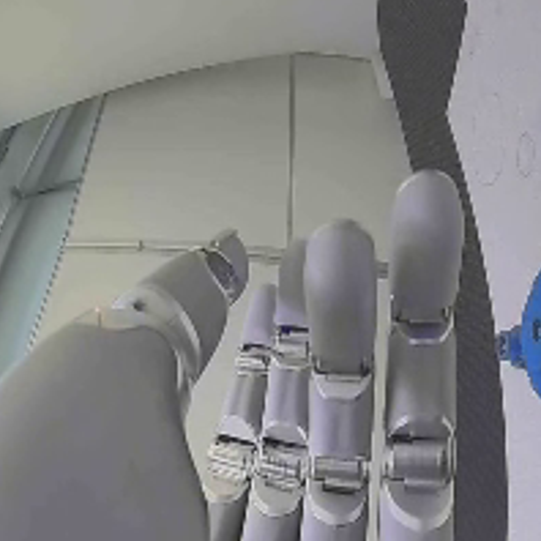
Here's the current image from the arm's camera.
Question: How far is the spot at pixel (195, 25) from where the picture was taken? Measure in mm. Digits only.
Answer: 1157

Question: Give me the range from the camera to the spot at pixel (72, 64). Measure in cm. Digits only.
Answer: 119.2

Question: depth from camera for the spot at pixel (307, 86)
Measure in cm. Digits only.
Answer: 145.5

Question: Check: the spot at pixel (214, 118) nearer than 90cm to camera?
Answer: no

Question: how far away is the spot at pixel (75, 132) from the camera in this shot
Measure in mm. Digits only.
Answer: 1897

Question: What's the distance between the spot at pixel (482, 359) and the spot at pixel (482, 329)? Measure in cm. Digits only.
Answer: 2.1

